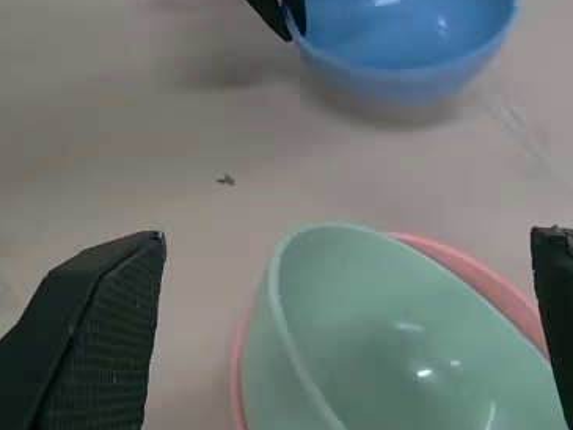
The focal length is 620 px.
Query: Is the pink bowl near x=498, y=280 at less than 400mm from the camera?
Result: Yes.
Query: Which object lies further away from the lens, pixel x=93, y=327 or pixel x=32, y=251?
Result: Pixel x=32, y=251.
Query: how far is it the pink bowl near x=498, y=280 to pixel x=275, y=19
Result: Approx. 181mm.
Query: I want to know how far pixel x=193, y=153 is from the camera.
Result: Approx. 313mm.
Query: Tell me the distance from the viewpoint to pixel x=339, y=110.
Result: Approx. 363mm.
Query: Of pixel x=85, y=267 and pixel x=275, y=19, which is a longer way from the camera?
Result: Pixel x=275, y=19.
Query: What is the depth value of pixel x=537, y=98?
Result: Approx. 435mm.
